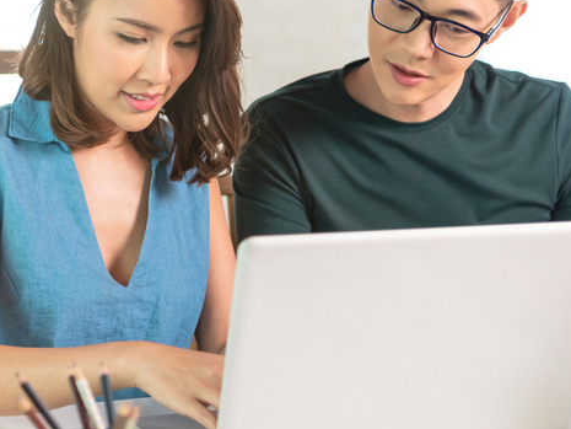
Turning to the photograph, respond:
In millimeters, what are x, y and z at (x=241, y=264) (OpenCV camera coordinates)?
(-34, 38, 838)

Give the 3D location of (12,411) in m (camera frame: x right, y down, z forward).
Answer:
(-0.29, 0.21, 1.18)

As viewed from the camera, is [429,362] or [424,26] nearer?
[429,362]

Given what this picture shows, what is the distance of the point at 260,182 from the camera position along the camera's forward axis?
160 centimetres

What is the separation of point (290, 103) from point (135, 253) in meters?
0.35

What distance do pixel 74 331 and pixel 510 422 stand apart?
611 mm

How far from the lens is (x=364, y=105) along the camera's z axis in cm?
166

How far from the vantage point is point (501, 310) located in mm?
943

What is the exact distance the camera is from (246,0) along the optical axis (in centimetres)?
479

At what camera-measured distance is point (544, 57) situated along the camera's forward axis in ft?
17.1

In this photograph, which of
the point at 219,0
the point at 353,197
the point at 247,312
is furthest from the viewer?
the point at 353,197

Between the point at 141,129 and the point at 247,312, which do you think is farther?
the point at 141,129

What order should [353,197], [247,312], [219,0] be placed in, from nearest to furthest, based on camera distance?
[247,312] → [219,0] → [353,197]

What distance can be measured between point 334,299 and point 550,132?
0.93 meters

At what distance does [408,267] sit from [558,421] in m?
0.26

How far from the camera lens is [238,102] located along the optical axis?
1437 millimetres

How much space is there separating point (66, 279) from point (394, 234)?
633mm

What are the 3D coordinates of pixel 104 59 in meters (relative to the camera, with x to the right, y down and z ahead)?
(-0.21, -0.18, 1.29)

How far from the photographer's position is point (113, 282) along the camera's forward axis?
1.41 m

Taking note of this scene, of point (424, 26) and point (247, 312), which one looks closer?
point (247, 312)

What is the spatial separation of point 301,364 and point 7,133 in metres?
0.65

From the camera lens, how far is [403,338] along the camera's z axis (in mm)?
916

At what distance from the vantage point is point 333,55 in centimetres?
494
